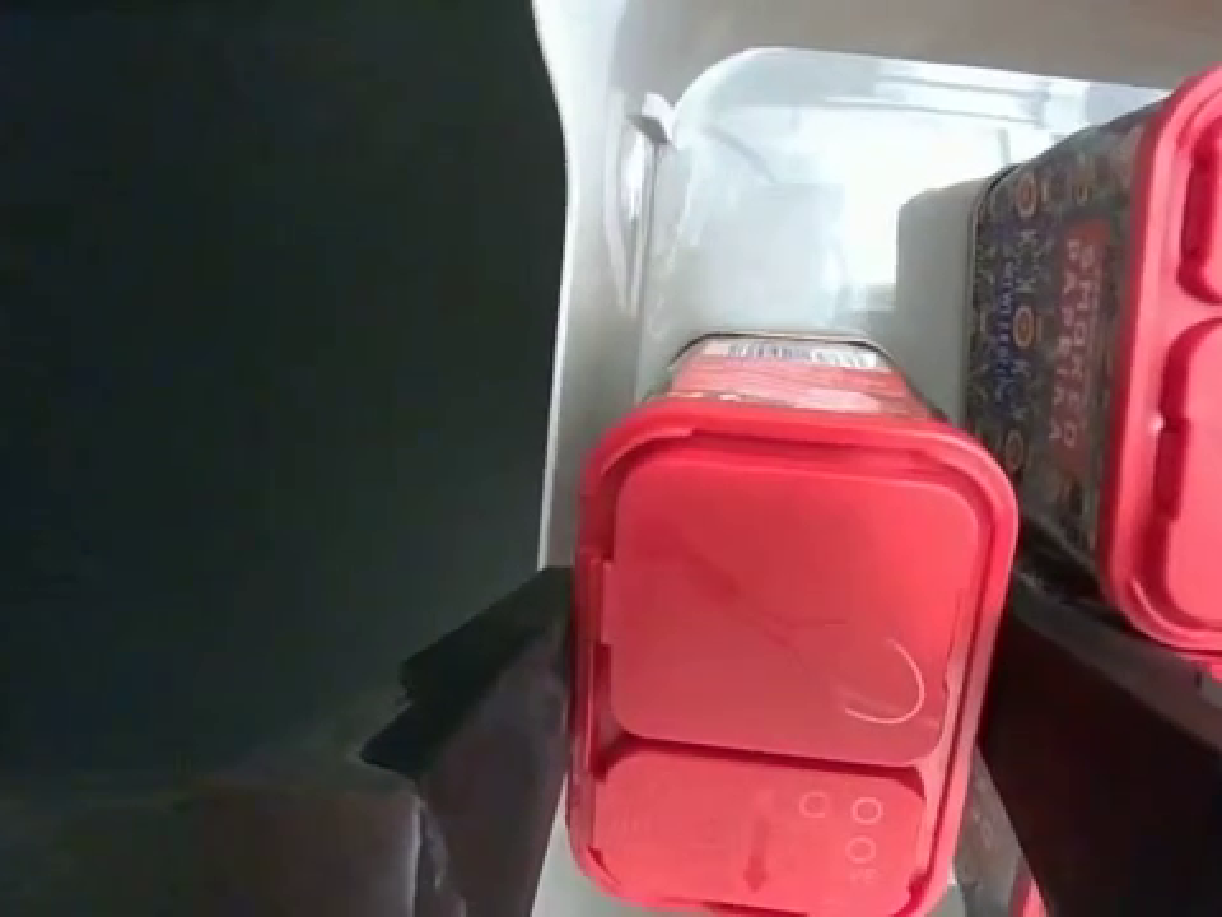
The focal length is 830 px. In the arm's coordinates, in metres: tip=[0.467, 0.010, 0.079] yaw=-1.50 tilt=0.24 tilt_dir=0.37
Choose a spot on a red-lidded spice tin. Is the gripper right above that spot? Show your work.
Red-lidded spice tin: at (790, 648)
Spot straight below the gripper: (771, 603)
Error right in the picture ≈ 0.002 m
Error up in the picture ≈ 0.000 m
Picture right, in the arm's axes = (cos(yaw), sin(yaw)) = (cos(-1.50), sin(-1.50)) = (0.071, -0.997)
Picture up, in the arm's axes = (-sin(yaw), cos(yaw)) = (0.997, 0.071)
Move = error right × picture right + error up × picture up = 0.002 × (0.071, -0.997) + 0.000 × (0.997, 0.071) = (0.000, -0.002) m
New position = tip + move = (0.467, 0.010) + (0.000, -0.002) = (0.467, 0.008) m
Distance to move = √(0.000² + (-0.002)²) = 0.002 m
Lined up (within 0.02 m)? 0.002 < 0.02, so yes
